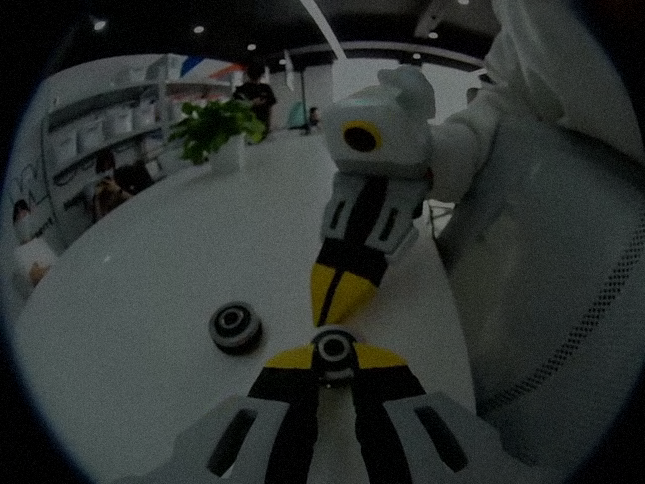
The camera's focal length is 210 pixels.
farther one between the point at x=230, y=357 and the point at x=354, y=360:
The point at x=230, y=357.
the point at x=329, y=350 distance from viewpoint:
11.9 centimetres.
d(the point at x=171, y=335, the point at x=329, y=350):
14.6 centimetres.
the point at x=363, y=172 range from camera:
16.1 centimetres.
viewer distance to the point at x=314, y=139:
133.0 centimetres.
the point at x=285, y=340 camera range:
14.8 centimetres.
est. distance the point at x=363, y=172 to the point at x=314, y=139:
135.1 centimetres.
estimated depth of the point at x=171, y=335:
14.3 centimetres.
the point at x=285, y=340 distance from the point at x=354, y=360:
6.8 centimetres.
